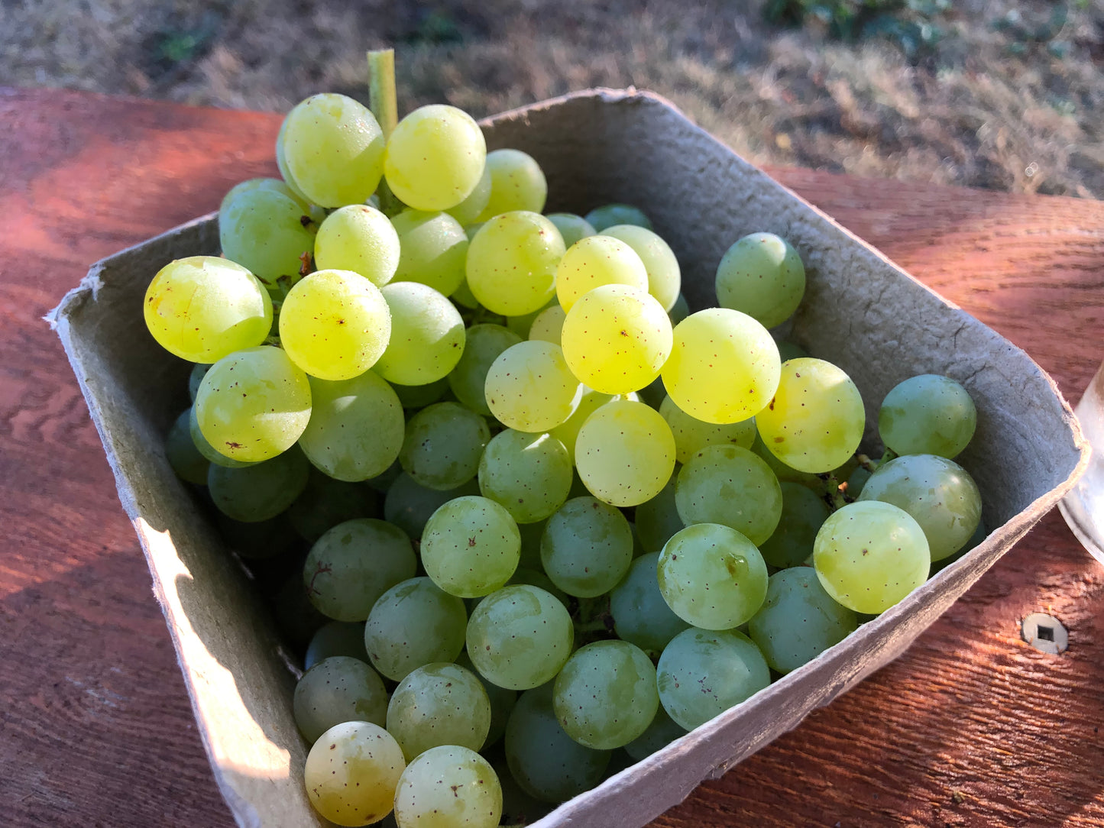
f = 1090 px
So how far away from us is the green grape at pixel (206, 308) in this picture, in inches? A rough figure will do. around 6 inches
